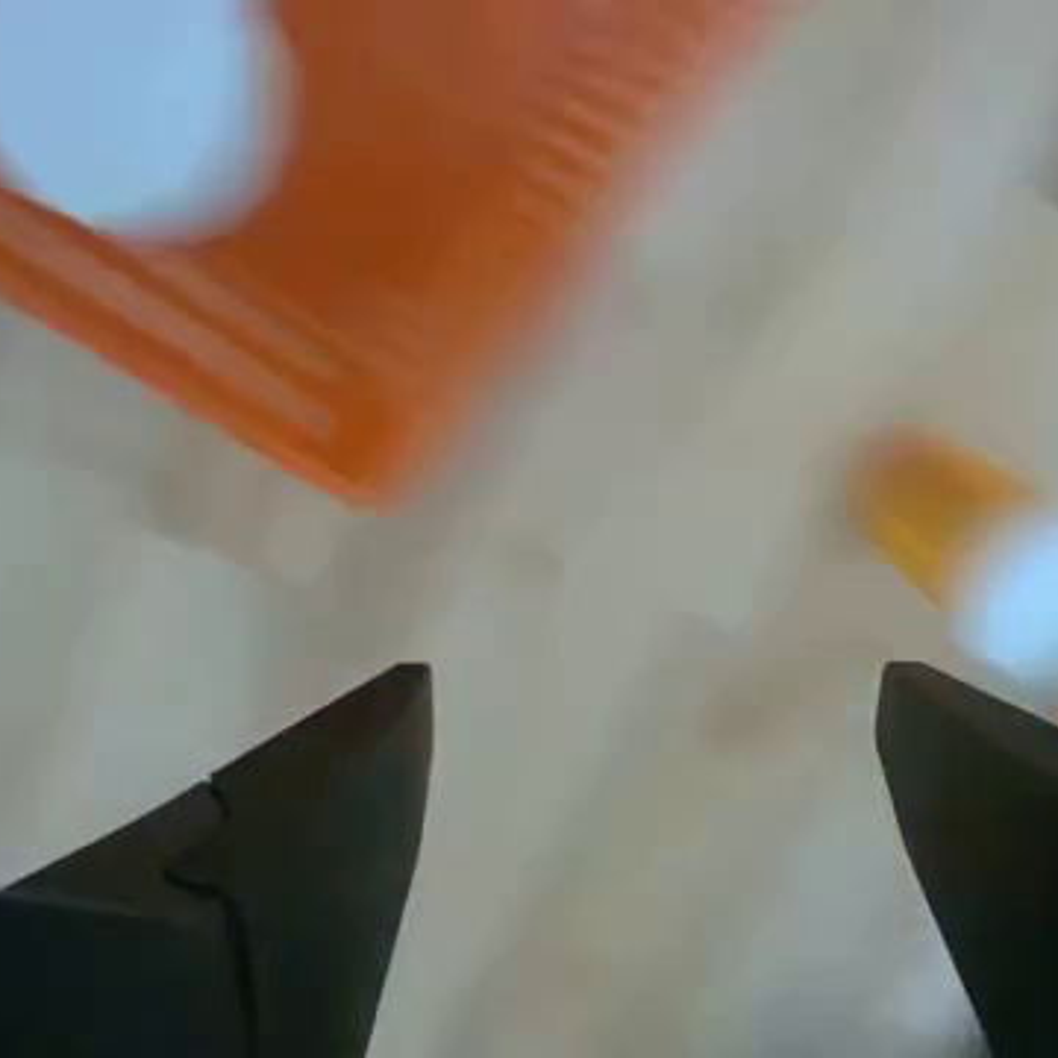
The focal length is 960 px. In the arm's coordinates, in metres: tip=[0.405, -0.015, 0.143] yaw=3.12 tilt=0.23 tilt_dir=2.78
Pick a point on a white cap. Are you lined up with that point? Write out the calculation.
White cap: at (1050, 586)
Where the gripper would land: (480, 363)
Offset right in the picture: about 0.126 m
Offset up in the picture: about -0.042 m
Picture right, in the arm's axes = (cos(yaw), sin(yaw)) = (cos(3.12), sin(3.12)) = (-1.000, 0.022)
Picture up, in the arm's axes = (-sin(yaw), cos(yaw)) = (-0.022, -1.000)
Move = offset right * picture right + offset up * picture up = 0.126 * (-1.000, 0.022) + (-0.042) * (-0.022, -1.000) = (-0.125, 0.045) m
New position = tip + move = (0.405, -0.015) + (-0.125, 0.045) = (0.280, 0.030) m
Length of the move = sqrt((-0.125)^2 + 0.045^2) = 0.133 m
Lined up (within 0.02 m)? 0.133 >= 0.02, so no
